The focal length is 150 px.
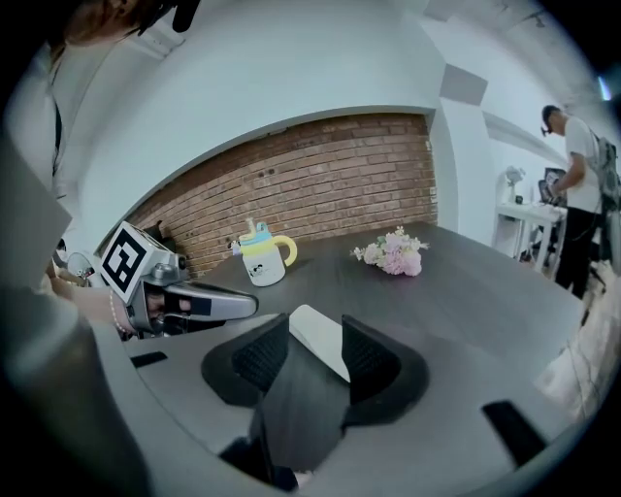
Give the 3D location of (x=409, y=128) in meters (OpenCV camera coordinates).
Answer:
(0.625, -0.743, 0.677)

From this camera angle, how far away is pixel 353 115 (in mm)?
691

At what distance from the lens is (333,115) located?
64.3 centimetres

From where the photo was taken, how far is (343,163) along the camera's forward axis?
0.793 m

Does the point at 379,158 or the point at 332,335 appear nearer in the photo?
the point at 332,335

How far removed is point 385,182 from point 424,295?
770 mm

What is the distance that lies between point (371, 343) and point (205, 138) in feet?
3.742

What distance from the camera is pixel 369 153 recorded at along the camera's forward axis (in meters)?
0.762

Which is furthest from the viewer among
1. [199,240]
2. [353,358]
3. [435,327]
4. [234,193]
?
[199,240]

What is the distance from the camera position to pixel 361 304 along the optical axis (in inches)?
11.42

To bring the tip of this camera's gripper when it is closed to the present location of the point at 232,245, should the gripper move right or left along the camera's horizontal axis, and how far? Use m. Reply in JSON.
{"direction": "left", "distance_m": 0.245}

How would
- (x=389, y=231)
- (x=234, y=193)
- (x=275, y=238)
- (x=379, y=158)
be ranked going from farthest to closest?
(x=234, y=193), (x=379, y=158), (x=389, y=231), (x=275, y=238)

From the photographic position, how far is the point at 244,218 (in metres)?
0.940

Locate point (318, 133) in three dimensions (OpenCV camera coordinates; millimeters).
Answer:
(44, -664, 744)

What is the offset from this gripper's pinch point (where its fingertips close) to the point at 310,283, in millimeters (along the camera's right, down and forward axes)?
(6, 55, 302)

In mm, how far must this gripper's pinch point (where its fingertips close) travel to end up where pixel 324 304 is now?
229

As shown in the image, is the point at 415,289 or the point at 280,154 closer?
the point at 415,289

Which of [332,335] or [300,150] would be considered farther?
[300,150]

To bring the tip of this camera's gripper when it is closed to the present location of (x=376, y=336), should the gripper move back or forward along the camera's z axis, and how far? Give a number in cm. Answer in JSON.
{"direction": "back", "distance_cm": 3.6}

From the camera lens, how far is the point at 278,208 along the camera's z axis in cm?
90.5

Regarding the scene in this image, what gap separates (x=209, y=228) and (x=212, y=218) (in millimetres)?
89

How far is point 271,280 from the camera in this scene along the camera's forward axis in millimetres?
439

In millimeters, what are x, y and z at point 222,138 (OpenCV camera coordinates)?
(-509, -618, 657)

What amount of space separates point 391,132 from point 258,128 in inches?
30.71

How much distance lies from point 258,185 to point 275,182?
0.111 m

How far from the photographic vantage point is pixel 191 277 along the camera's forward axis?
1.143 metres

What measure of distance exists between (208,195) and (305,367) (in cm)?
115.9
